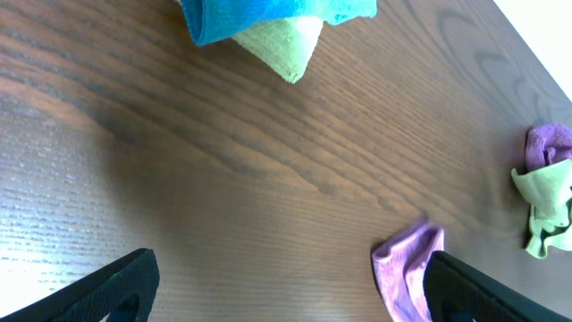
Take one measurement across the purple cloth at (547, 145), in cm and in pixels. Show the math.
Physical span ≈ 6.7 cm
Edges: (542, 126), (553, 162)
Span in pixels = √((553 - 542)² + (162 - 126)²) = 38 px
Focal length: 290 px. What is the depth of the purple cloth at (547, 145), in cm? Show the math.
Distance from the camera = focal length · physical span / span in pixels = 290 · 6.7 / 38 = 51.1 cm
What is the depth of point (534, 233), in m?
0.529
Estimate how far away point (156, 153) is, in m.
0.184
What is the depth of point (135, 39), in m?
0.176
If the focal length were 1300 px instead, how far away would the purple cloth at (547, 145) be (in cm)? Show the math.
Distance from the camera = focal length · physical span / span in pixels = 1300 · 6.7 / 38 = 229.2 cm
